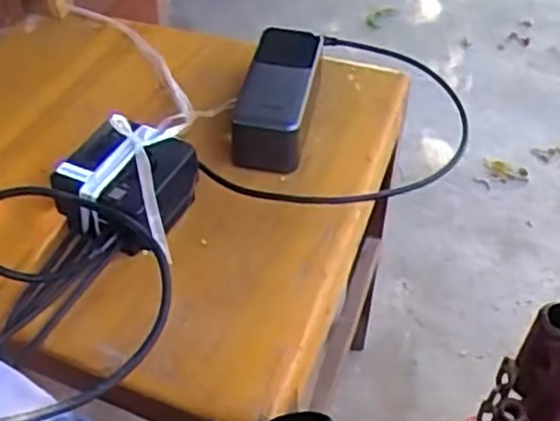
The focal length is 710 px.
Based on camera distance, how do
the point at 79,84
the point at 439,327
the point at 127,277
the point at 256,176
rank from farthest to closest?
the point at 439,327 > the point at 79,84 > the point at 256,176 > the point at 127,277

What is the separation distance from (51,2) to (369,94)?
32.8 cm

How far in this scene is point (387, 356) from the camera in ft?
3.12

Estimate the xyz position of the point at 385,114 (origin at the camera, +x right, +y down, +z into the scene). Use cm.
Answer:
(9.1, -8.3, 60.5)

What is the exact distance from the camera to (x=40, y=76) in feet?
2.25

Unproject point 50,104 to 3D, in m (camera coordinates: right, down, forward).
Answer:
(-0.207, -0.096, 0.651)

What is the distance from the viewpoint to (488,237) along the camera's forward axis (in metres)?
1.07

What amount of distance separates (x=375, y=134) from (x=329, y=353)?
24.4 centimetres

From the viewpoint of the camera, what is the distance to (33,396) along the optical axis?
365 millimetres

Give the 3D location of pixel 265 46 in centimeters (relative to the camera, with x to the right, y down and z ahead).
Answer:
(-1.2, -13.9, 60.3)

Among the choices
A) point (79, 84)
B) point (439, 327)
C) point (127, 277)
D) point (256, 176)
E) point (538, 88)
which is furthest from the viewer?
point (538, 88)

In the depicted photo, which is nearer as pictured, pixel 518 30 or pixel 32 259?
pixel 32 259

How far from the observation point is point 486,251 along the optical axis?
1.05 meters

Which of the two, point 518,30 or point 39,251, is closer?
point 39,251

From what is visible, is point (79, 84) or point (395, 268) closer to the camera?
point (79, 84)

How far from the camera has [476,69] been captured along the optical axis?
1.36 metres

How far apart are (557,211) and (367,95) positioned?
23.47 inches

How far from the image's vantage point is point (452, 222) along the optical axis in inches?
43.21

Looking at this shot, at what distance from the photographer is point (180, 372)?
45.3 centimetres

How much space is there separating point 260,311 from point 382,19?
1146 millimetres

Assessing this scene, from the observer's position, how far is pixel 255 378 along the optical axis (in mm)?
450

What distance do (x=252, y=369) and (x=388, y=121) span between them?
0.837 ft

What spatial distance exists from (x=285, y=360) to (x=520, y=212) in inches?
29.67
